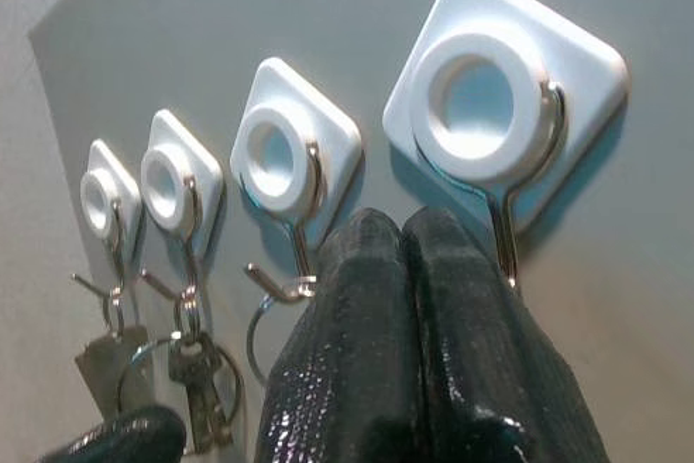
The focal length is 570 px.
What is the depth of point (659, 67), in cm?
9.2
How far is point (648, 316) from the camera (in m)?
0.10
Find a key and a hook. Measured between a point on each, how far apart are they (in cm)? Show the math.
Key: pixel (193, 364), depth ≈ 19.3 cm
Hook: pixel (112, 298), depth ≈ 25.3 cm
Offset in the image plane ≈ 5.6 cm
Depth offset = 25.3 − 19.3 = 6.0 cm
Straight-line distance = √(offset in the image plane² + depth offset²) = √(5.6² + 6.0²) = 8.2 cm
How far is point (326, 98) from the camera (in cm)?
14.5
